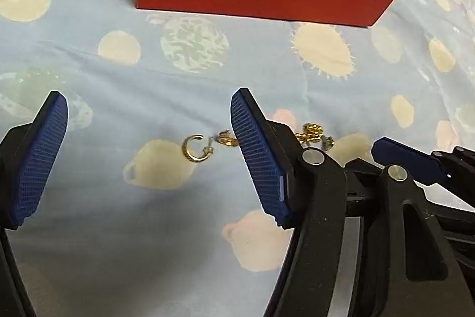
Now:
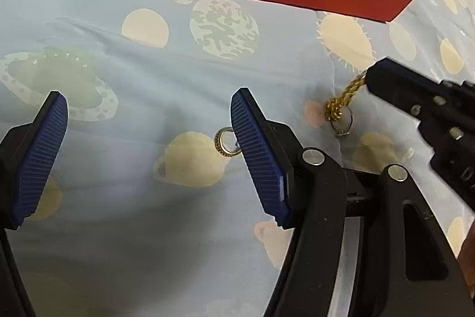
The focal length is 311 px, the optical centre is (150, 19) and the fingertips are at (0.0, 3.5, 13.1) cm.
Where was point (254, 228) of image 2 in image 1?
[222, 229]
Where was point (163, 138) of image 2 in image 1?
[134, 145]
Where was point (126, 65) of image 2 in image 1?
[100, 81]
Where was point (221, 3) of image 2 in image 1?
[192, 21]
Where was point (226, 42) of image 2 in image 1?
[196, 57]
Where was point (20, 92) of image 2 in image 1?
[8, 106]
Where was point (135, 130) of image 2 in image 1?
[108, 138]
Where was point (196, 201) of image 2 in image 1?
[166, 203]
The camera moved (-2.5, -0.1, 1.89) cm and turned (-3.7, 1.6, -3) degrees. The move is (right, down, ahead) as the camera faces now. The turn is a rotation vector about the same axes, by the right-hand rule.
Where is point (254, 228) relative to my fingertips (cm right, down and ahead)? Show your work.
Match in image 1: (222, 229)
Lens distortion: too large to triangulate
Depth ≈ 13.1 cm
Right of the camera ≈ 5.5 cm
Down from the camera ≈ 11.1 cm
From the fingertips = (right, down, depth) - fingertips = (5.5, 11.1, 13.1) - (0.0, 3.5, 13.1) = (5.5, 7.6, 0.0) cm
Between the fingers? no
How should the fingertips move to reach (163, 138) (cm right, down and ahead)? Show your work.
Match in image 1: (134, 145)
Lens distortion: too large to triangulate
Depth ≈ 15.5 cm
Right of the camera ≈ 0.7 cm
Down from the camera ≈ 6.3 cm
From the fingertips = (right, down, depth) - fingertips = (0.7, 6.3, 15.5) - (0.0, 3.5, 13.1) = (0.7, 2.8, 2.4) cm
Between the fingers? no
